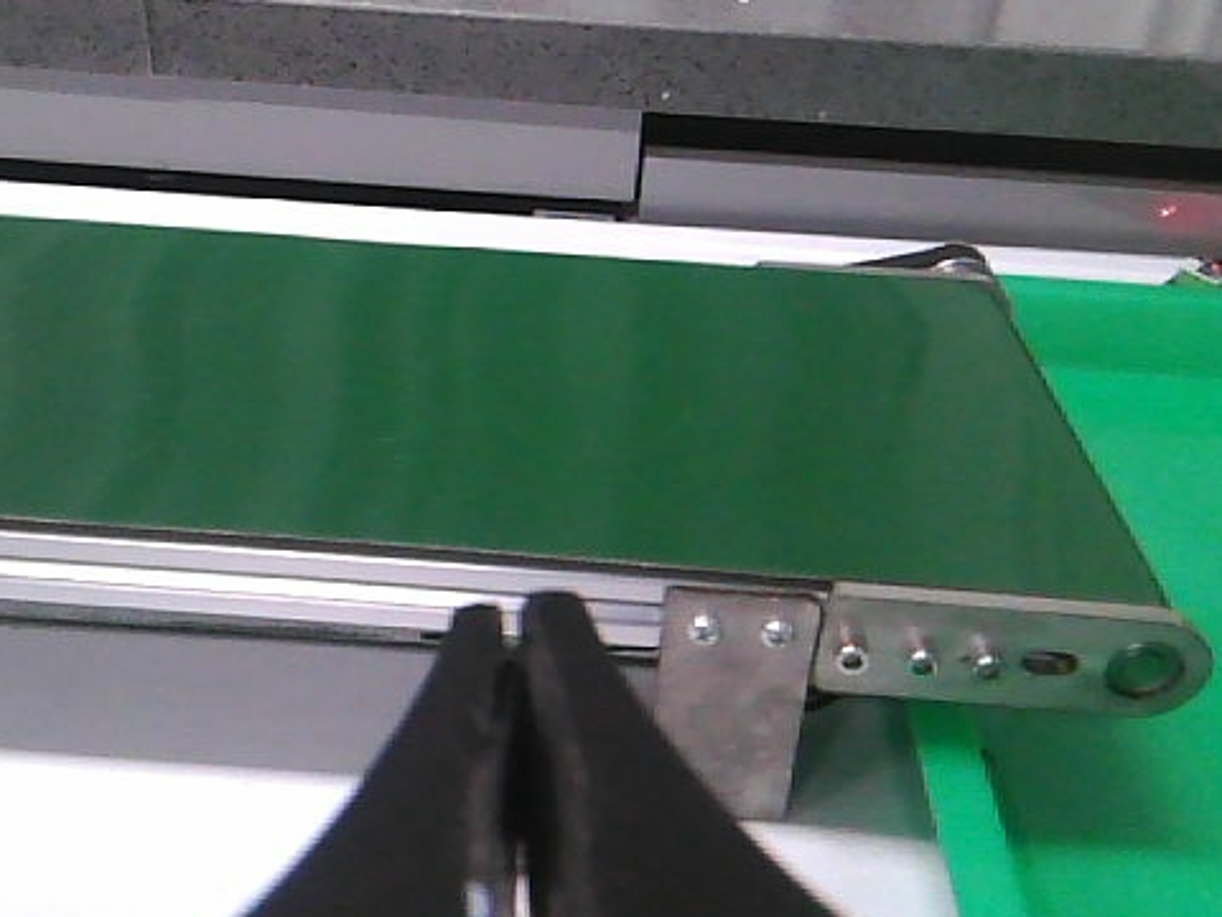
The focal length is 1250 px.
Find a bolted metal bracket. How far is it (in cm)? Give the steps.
Pixel: (739, 648)
Endpoints: (658, 694), (802, 710)
Size in pixels = √((802 − 658)² + (710 − 694)²) = 145 px
Real size ≈ 3.2 cm
Depth = focal length × real size ÷ size in pixels = 1250 × 3.2 ÷ 145 = 27.6 cm
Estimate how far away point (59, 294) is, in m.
0.361
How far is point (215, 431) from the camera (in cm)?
30.6
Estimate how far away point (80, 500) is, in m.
0.282
